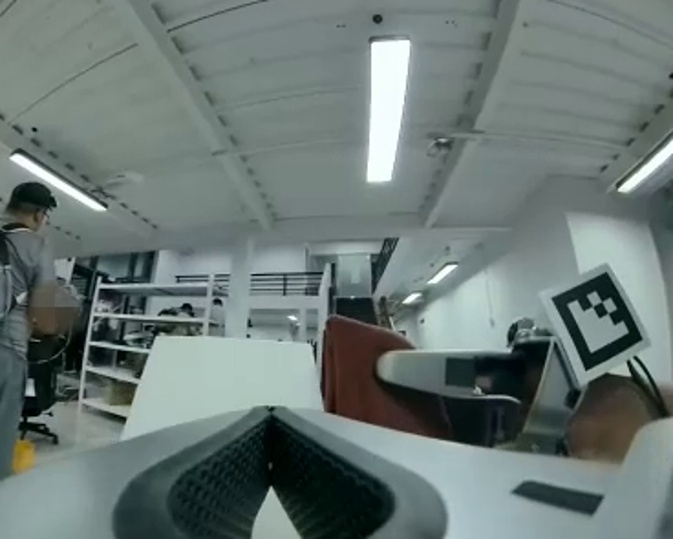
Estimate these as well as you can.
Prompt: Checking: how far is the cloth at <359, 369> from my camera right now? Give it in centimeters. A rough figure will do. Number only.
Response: 23

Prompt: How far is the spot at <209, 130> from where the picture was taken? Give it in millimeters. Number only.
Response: 1810

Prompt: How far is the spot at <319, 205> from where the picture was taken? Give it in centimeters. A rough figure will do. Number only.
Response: 335

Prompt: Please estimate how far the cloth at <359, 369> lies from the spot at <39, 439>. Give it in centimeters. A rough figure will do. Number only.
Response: 321

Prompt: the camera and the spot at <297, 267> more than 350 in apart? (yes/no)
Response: no

